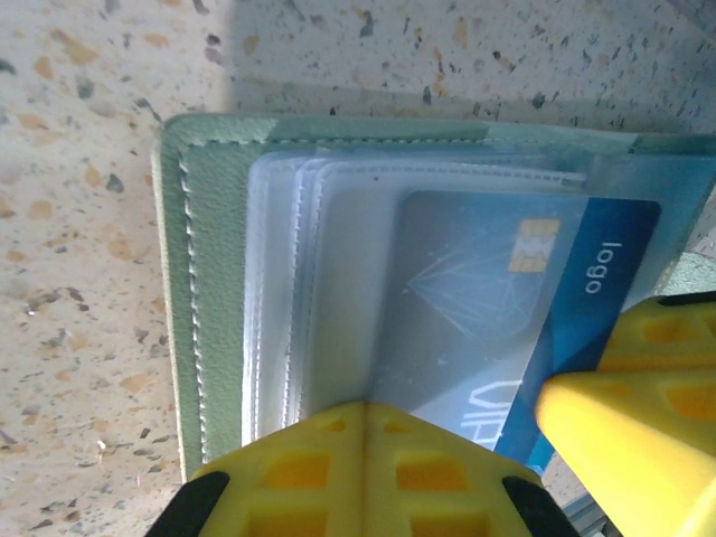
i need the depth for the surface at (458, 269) around 8.7 centimetres
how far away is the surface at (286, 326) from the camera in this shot around 7.8 centimetres
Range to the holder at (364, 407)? around 8.6 centimetres
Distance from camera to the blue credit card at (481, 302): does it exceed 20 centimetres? no
